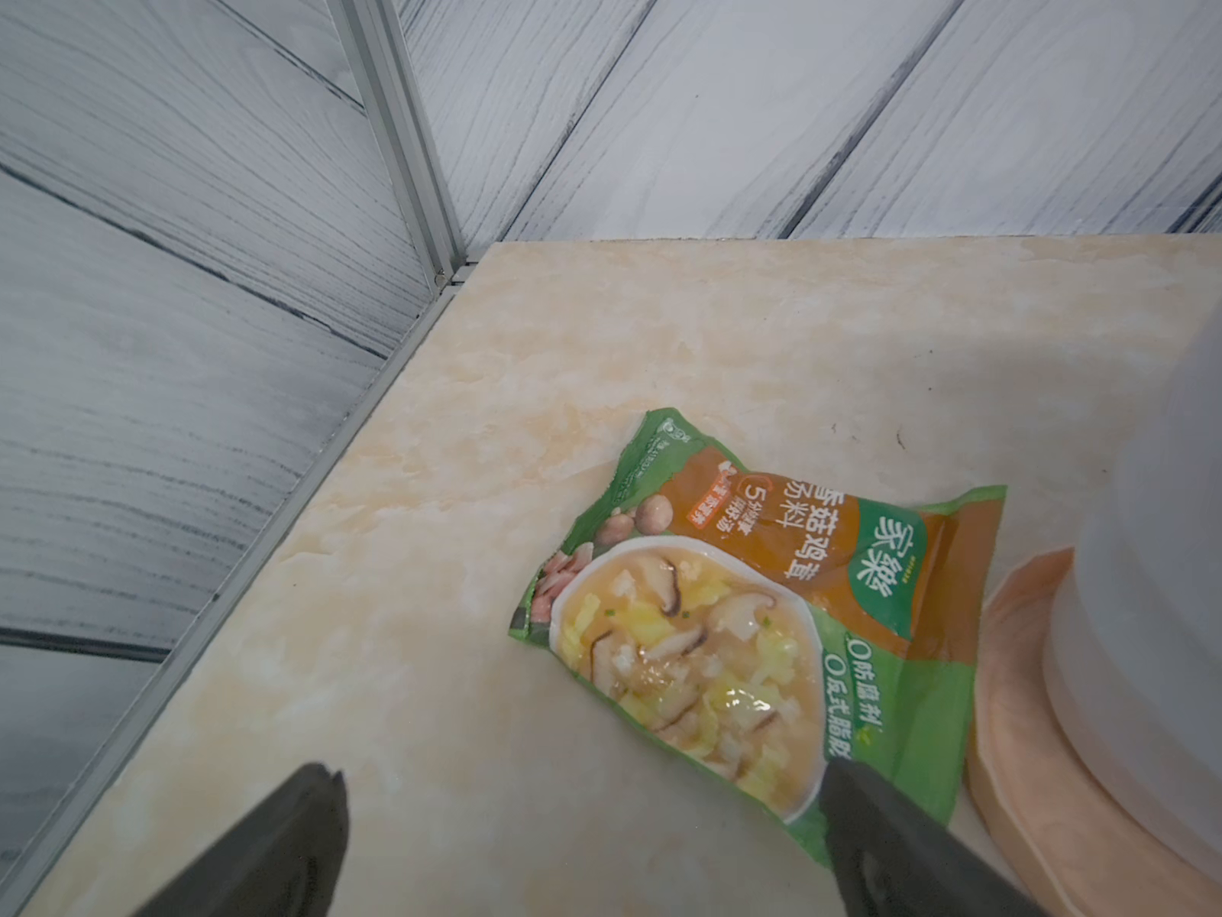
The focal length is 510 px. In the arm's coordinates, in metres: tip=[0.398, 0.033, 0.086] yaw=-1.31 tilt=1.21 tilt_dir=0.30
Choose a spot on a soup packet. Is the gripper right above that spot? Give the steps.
Soup packet: at (765, 609)
Going straight down, the gripper lands at: (600, 857)
Error right in the image ≈ 0.061 m
Error up in the image ≈ 0.063 m
Image right, in the arm's axes = (cos(yaw), sin(yaw)) = (cos(-1.31), sin(-1.31)) = (0.258, -0.966)
Image up, in the arm's axes = (-sin(yaw), cos(yaw)) = (0.966, 0.258)
Move = error right × image right + error up × image up = 0.061 × (0.258, -0.966) + 0.063 × (0.966, 0.258) = (0.077, -0.043) m
Target = tip + move = (0.398, 0.033) + (0.077, -0.043) = (0.475, -0.010) m
Length of the move = √(0.077² + (-0.043)²) = 0.088 m
Lined up (within 0.02 m)? 0.088 ≥ 0.02, so no
